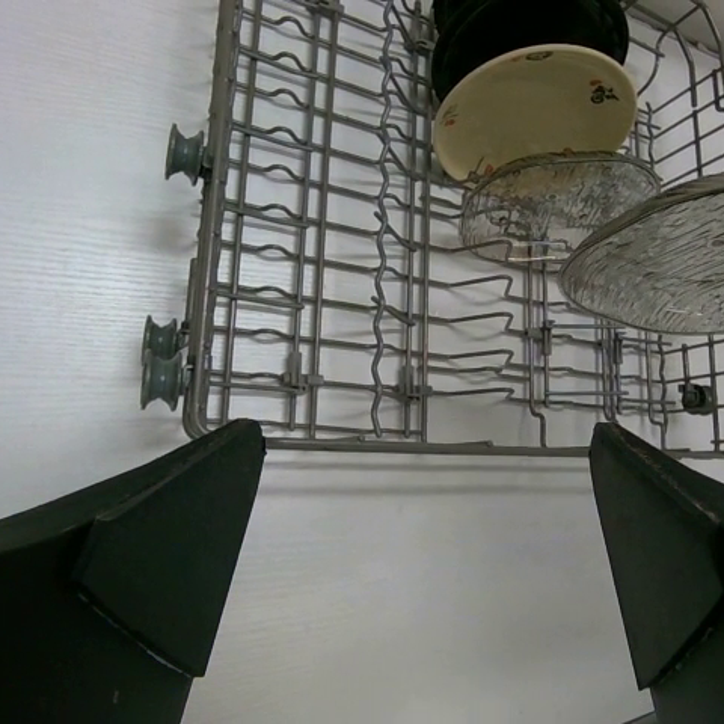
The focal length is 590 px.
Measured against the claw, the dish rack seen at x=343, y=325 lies left.
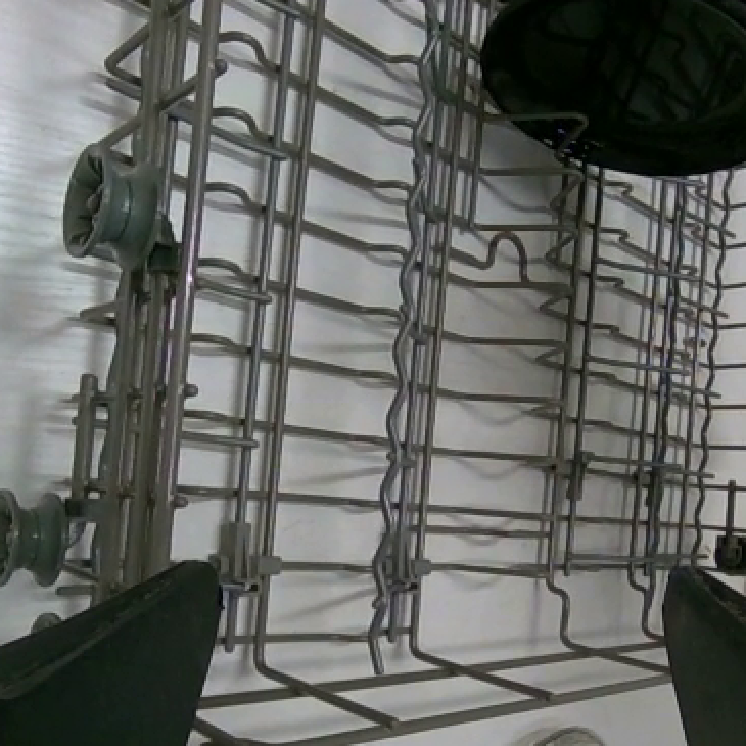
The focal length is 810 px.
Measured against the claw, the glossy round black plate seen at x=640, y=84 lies right.
